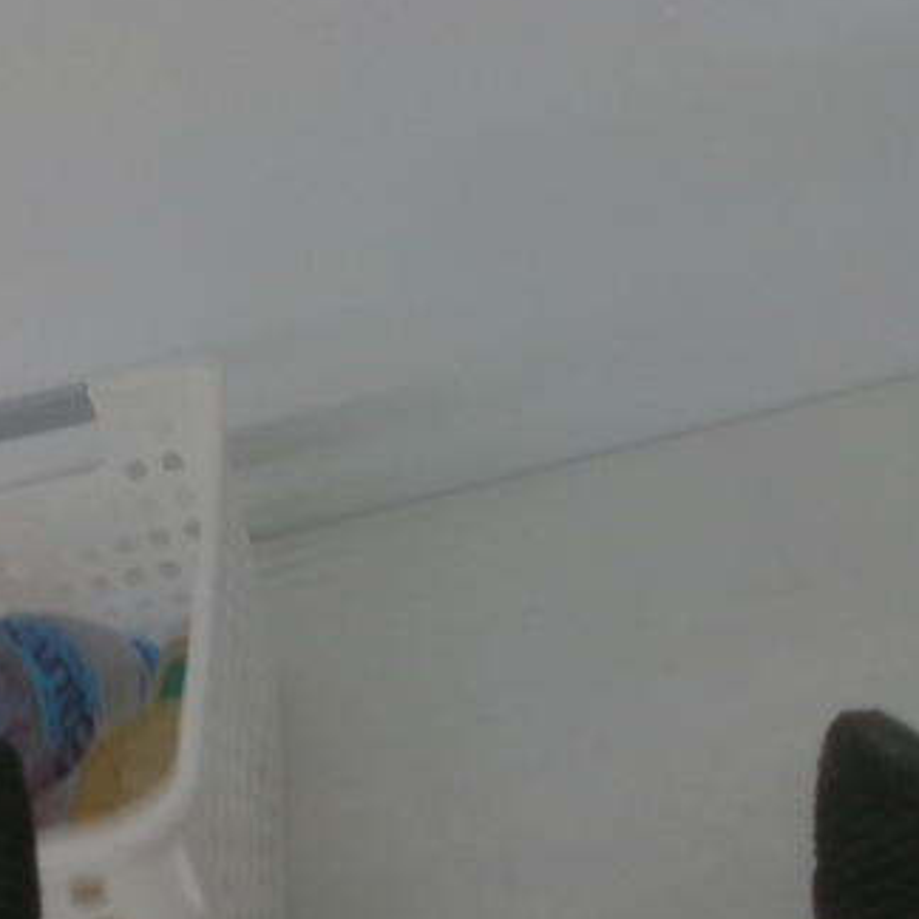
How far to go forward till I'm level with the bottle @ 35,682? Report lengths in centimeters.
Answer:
28.4 cm
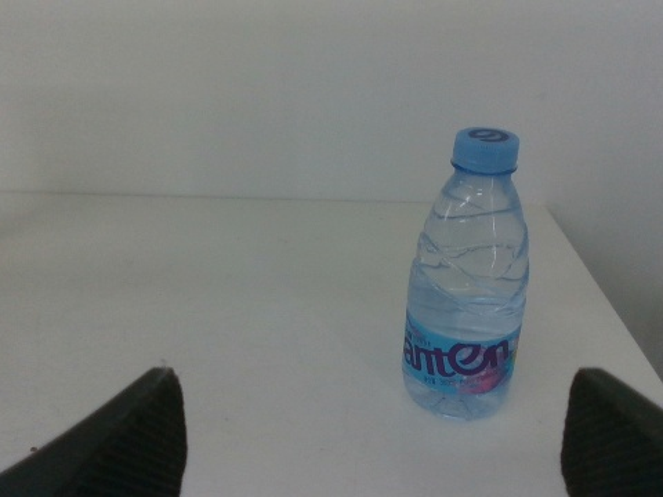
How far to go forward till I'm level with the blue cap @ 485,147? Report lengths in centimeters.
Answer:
20.2 cm
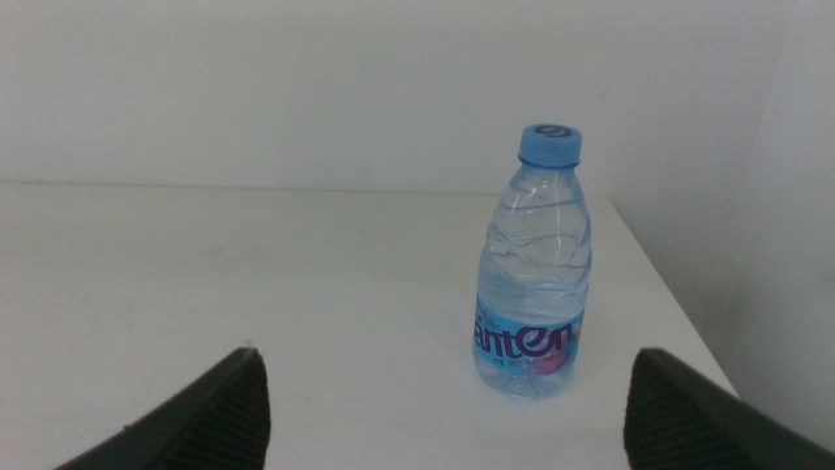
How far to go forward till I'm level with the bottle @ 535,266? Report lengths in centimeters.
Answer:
20.3 cm
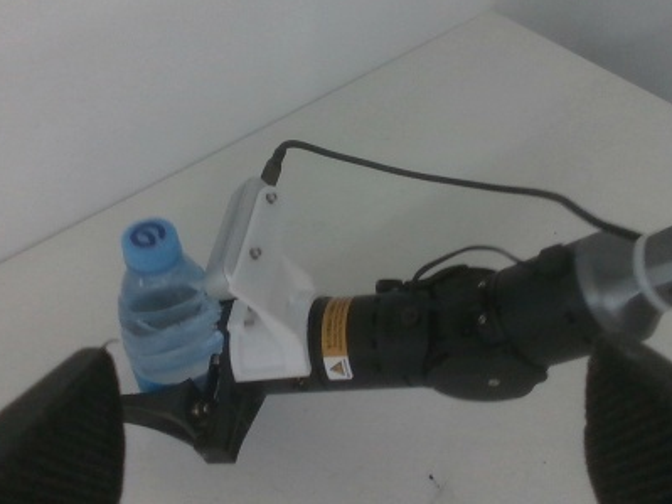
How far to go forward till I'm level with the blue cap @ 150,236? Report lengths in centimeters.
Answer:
29.9 cm
